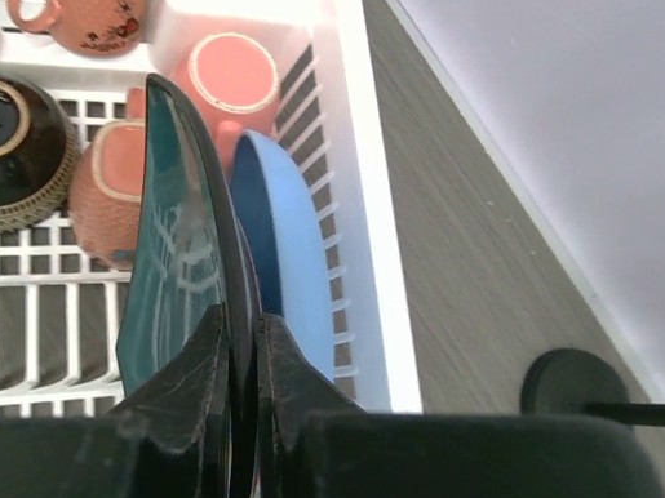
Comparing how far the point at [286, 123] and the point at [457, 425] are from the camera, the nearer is the point at [457, 425].
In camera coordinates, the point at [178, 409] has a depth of 78 mm.
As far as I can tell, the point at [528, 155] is 549 mm from the camera.
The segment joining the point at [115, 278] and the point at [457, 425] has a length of 380 mm.
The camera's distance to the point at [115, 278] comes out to 379 mm.
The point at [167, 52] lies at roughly 379 mm from the camera.
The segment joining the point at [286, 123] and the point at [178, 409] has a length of 343 mm.
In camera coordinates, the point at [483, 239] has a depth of 523 mm.
